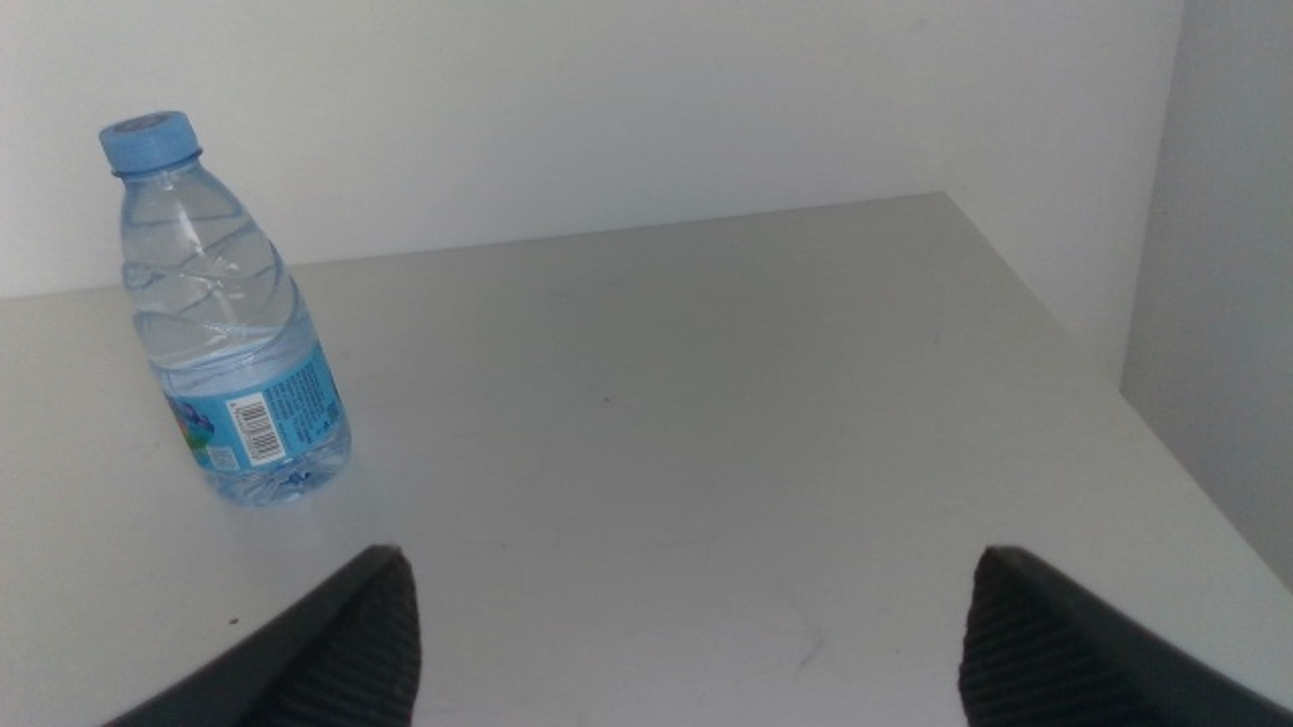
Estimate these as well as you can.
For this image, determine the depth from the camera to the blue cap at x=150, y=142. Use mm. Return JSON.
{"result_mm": 332}
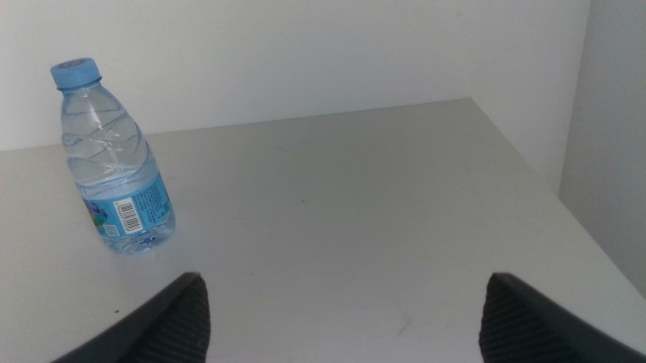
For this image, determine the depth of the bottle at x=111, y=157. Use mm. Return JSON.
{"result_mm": 358}
